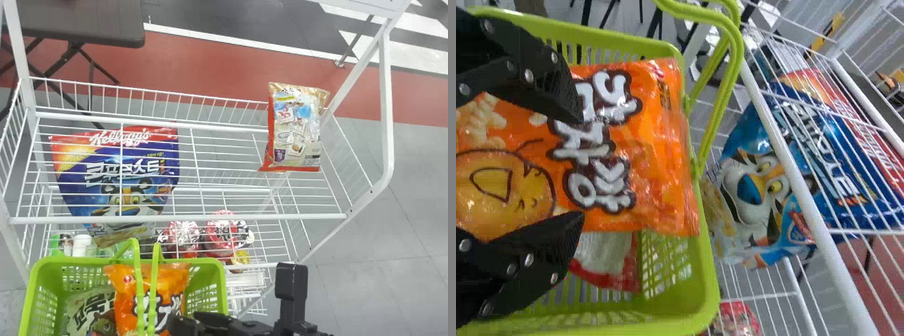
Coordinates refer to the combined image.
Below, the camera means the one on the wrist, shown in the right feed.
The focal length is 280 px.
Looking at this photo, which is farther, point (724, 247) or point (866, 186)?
point (724, 247)

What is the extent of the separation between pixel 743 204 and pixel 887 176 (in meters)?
0.198

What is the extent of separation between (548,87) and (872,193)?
39.1 centimetres

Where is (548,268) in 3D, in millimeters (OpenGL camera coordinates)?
(-62, -47, -126)

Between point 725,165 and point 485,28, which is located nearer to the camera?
point 485,28

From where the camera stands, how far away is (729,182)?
465 millimetres

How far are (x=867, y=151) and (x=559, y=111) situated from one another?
39.9cm

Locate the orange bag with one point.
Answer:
(656, 154)

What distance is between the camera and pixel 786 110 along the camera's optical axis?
1.378 feet

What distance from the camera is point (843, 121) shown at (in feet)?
1.323

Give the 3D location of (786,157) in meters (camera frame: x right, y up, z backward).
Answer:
(0.090, 0.008, -0.239)

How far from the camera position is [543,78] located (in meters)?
0.124

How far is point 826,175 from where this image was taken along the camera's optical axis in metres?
0.369

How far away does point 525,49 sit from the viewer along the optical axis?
111mm

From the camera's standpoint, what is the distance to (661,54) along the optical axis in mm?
317

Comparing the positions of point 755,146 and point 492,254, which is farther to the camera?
point 755,146

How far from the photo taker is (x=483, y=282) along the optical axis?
0.102 meters
